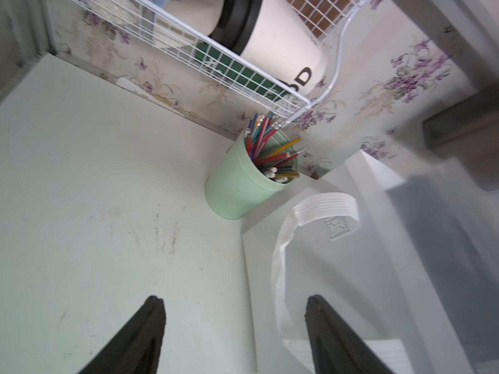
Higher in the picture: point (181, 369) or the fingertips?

The fingertips

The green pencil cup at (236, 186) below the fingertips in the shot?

No

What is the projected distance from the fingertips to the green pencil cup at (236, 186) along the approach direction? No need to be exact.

About 0.23 m

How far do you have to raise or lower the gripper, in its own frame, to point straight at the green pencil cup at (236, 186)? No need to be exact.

Down: 0.06 m

